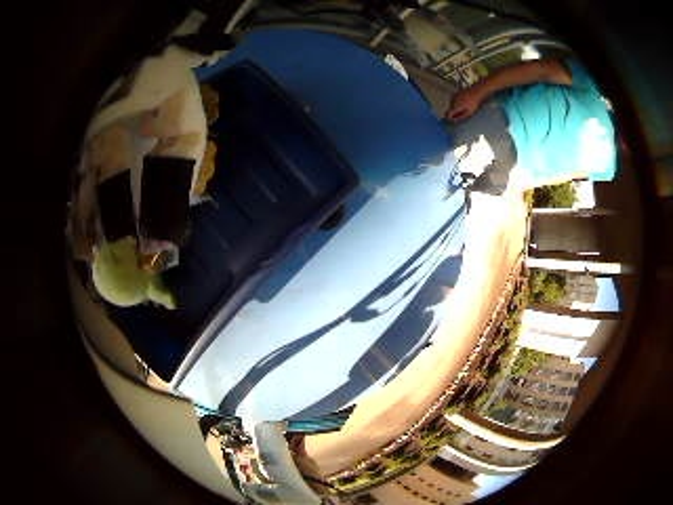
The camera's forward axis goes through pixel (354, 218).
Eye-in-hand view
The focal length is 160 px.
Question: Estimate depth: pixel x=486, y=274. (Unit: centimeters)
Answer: Somewhere near 258.6 centimeters.

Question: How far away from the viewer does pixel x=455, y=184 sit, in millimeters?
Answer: Close to 470 millimeters.

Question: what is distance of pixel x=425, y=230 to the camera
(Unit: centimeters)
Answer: 39.0 centimeters from the camera.

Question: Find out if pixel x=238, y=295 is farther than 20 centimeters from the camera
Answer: Nope

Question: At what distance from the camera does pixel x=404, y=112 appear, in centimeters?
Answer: That's 35.1 centimeters.

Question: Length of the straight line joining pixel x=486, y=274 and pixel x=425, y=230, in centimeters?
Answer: About 349.4 centimeters, straight-line.

